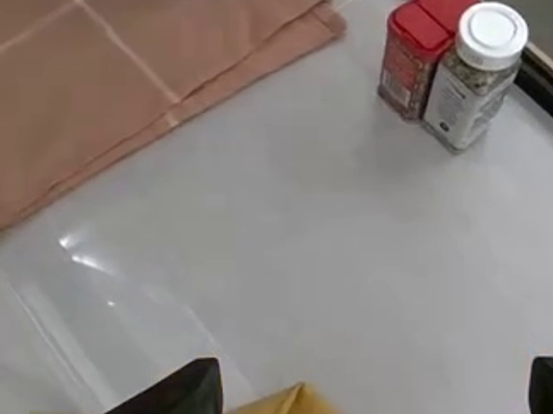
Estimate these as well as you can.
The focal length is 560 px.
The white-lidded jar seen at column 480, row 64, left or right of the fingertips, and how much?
86 millimetres to the right.
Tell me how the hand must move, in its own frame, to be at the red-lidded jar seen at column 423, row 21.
55 millimetres to the right; 93 millimetres up; 332 millimetres forward.
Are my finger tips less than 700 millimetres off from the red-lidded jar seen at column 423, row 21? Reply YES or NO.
YES.
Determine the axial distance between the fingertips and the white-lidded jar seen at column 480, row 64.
288 millimetres.
